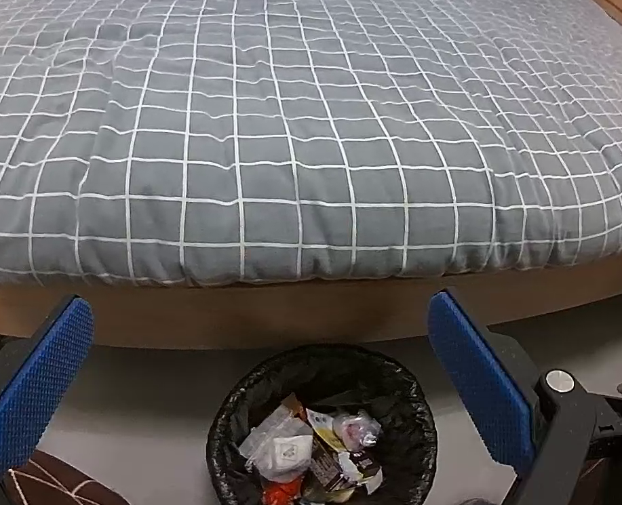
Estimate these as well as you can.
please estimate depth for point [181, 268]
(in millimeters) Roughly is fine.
333 mm
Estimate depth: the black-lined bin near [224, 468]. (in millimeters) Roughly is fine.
452 mm
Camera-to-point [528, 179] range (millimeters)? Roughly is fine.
401 mm
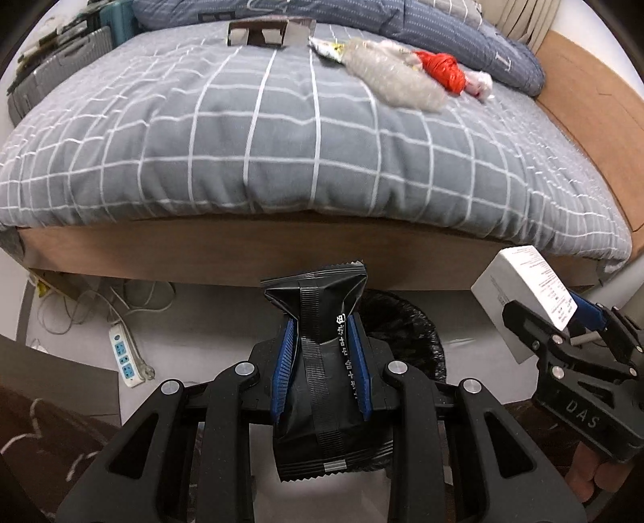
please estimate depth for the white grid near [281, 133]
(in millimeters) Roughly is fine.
157 mm
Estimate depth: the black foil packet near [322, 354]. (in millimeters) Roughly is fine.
115 mm
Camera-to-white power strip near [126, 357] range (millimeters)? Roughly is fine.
460 mm
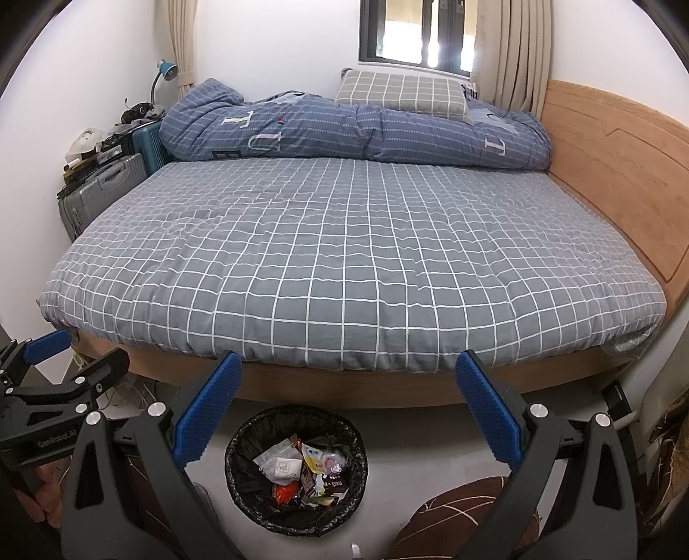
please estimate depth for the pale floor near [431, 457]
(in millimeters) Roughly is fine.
625 mm
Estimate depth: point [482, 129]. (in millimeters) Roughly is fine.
909 mm
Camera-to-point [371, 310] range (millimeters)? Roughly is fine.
368 mm
